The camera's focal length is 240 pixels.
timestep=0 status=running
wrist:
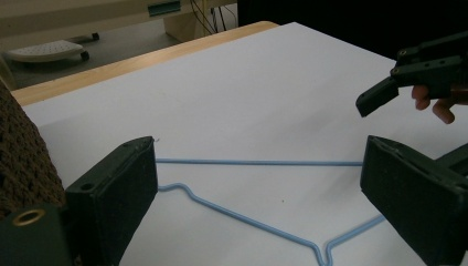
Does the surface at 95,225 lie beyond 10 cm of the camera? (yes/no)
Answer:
no
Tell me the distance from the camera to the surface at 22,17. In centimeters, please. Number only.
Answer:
102.8
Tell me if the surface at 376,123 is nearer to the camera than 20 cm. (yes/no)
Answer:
no
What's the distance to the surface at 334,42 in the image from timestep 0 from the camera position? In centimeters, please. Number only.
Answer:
56.3
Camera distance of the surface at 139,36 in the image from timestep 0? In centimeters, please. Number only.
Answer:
191.3
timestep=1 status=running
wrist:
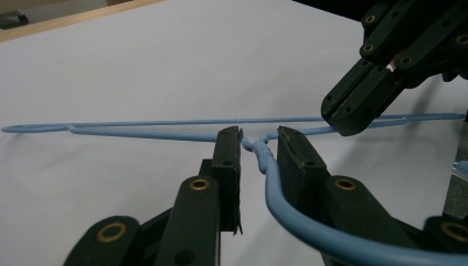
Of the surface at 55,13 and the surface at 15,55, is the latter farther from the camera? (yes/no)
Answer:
no
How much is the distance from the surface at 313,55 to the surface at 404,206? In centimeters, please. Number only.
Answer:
23.1
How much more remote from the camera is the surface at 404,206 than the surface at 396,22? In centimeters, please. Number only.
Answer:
4.7
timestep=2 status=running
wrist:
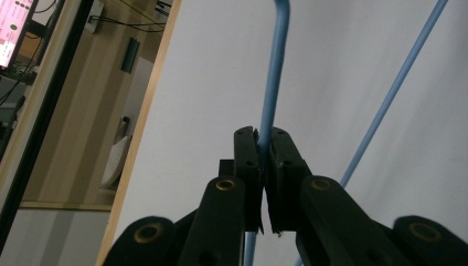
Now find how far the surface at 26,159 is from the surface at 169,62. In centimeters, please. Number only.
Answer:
74.5
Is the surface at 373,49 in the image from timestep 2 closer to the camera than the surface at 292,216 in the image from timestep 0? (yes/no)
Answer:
yes
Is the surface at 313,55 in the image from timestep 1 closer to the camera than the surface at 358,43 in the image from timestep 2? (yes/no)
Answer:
no
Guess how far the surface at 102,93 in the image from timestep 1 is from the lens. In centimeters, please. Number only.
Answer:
25.6
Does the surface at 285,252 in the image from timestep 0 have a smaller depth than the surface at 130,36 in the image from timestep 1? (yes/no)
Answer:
yes
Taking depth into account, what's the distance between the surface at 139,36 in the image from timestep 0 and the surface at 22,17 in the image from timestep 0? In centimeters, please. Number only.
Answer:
94.0
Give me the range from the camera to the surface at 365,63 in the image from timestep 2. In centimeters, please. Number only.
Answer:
18.9
